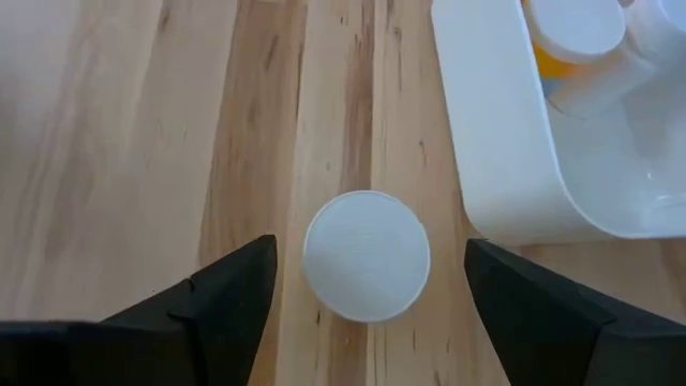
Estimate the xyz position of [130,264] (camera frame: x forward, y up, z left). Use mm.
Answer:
(173, -35, 108)

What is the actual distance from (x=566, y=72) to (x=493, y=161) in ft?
0.182

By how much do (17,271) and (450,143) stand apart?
0.789 feet

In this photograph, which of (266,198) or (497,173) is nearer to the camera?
(497,173)

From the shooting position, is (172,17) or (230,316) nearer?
(230,316)

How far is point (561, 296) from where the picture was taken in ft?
0.226

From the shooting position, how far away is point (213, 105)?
0.203 metres

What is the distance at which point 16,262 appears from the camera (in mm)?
165

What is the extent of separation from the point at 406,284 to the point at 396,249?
0.52 inches

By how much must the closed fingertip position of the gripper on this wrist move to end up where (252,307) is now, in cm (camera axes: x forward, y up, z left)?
(-2.4, -0.9, 3.3)

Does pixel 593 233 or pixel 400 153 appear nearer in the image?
pixel 593 233

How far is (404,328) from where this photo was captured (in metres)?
0.185

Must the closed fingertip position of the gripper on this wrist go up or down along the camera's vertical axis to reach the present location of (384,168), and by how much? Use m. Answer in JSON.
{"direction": "up", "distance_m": 0.035}

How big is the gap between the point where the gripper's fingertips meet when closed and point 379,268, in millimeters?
17

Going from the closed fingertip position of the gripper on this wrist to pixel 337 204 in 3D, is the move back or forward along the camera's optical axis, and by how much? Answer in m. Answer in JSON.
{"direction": "forward", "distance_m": 0.021}

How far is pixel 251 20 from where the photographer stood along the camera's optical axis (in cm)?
22.1

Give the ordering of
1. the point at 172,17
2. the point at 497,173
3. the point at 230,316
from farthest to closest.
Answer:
the point at 172,17
the point at 497,173
the point at 230,316

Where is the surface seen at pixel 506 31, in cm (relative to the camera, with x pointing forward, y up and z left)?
(15.8, 7.5, -7.4)

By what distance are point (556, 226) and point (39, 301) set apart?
238mm

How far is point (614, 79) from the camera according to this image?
19.3cm

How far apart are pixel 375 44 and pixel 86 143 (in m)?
0.182

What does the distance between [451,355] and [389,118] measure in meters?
0.141

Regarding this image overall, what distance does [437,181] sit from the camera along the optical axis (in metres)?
0.211

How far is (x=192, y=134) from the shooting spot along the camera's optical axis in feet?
0.643

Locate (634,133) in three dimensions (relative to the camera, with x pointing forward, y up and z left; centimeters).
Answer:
(23.1, 4.2, -19.4)

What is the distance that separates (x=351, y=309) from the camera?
12.0cm

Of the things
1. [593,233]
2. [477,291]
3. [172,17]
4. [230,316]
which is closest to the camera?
[230,316]
